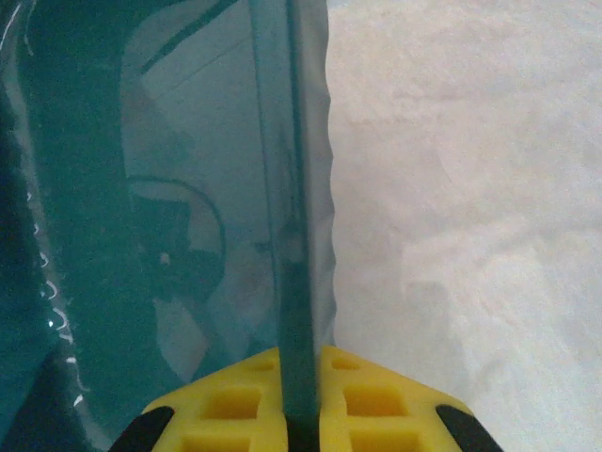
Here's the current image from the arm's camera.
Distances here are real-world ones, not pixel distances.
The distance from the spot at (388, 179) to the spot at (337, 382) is 16.9 centimetres.
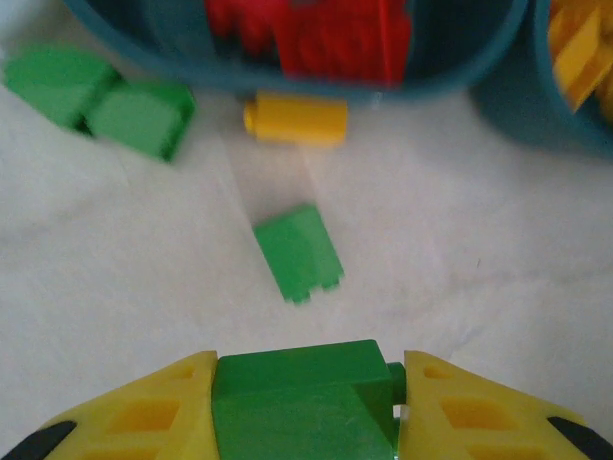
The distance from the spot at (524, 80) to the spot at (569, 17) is 5.0 centimetres.
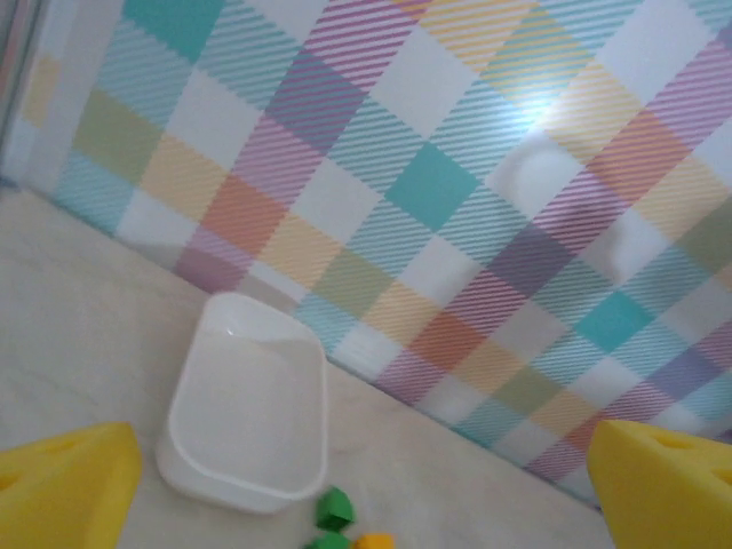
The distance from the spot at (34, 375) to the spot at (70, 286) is 12.4 centimetres.
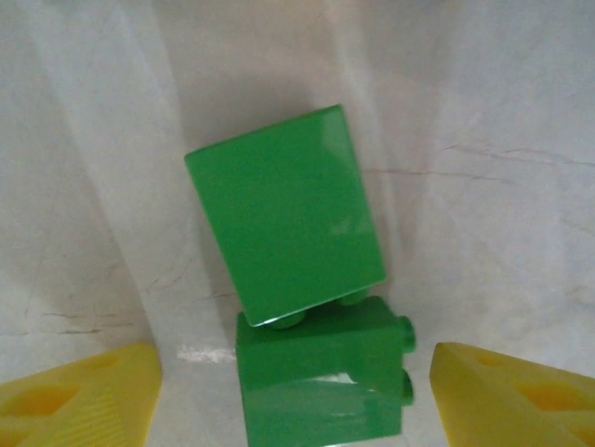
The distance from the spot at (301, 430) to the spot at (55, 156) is 8.3 centimetres.
